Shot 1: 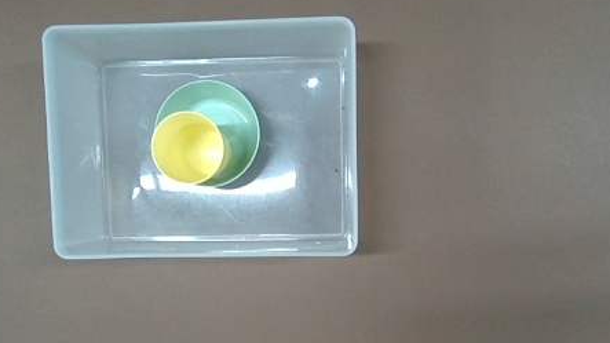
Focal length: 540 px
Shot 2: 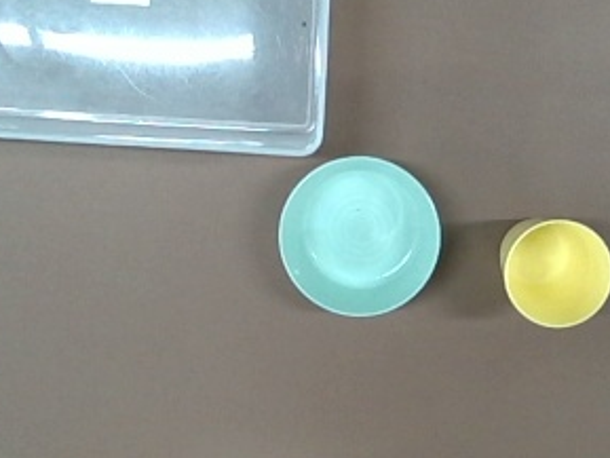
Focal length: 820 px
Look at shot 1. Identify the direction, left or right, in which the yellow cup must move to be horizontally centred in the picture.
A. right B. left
A. right
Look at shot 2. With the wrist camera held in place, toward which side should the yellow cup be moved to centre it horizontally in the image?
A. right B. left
B. left
